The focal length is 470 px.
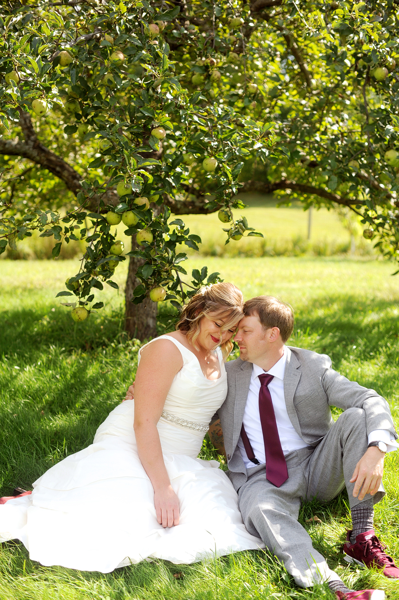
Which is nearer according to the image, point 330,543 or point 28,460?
point 330,543

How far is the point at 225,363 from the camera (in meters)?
2.64

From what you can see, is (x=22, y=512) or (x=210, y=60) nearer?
(x=22, y=512)

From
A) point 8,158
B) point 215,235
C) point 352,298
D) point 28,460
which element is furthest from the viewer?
point 215,235

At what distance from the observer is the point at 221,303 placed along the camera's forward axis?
2.30 metres

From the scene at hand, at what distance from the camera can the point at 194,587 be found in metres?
1.78

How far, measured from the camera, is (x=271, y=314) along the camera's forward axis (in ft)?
7.88

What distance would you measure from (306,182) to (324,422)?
334cm

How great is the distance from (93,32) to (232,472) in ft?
8.16

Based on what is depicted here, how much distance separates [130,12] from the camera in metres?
2.43

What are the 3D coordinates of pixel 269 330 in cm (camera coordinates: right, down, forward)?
(36, 16, 240)

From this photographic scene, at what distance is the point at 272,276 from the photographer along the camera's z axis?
9.91 metres

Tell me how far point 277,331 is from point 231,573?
1100mm

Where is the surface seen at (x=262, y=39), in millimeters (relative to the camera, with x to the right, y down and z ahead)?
(628, -2592, 4711)

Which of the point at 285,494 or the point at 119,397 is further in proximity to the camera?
the point at 119,397

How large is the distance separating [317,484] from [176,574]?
83 centimetres

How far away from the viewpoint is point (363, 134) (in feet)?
13.1

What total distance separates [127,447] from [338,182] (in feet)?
8.48

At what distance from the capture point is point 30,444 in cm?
291

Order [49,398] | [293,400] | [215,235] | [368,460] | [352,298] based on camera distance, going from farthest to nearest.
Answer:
[215,235] > [352,298] > [49,398] > [293,400] > [368,460]

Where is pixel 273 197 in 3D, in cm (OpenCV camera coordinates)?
(86, -119, 552)

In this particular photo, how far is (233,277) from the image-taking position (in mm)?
9344

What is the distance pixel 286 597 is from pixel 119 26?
263 cm
